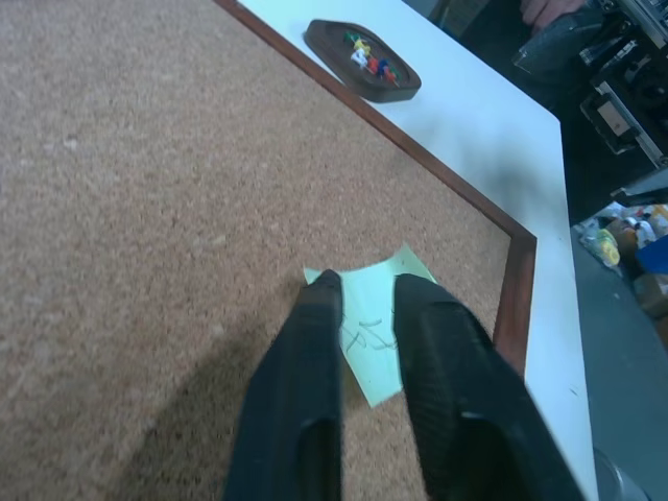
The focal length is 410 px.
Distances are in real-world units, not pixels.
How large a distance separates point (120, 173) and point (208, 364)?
77mm

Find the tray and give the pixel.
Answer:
[332, 53]

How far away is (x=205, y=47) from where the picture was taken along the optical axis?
0.739 ft

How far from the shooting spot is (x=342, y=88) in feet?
0.92

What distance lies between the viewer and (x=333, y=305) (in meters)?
0.08

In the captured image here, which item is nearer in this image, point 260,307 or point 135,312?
point 135,312

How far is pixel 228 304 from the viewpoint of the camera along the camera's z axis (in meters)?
0.14

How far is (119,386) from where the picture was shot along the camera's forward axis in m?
0.11

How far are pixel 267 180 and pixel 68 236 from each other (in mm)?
83

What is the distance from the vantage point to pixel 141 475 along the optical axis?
97 mm

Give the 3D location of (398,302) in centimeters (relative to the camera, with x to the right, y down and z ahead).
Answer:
(1.4, 1.1, 9.0)

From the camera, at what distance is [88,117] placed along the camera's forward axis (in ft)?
0.51

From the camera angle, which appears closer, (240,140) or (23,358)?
(23,358)

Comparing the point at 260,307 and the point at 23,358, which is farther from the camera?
the point at 260,307

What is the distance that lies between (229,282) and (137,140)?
0.07 meters

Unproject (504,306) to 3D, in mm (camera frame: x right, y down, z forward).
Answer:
(90, 28, 215)

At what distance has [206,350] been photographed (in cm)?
12.3
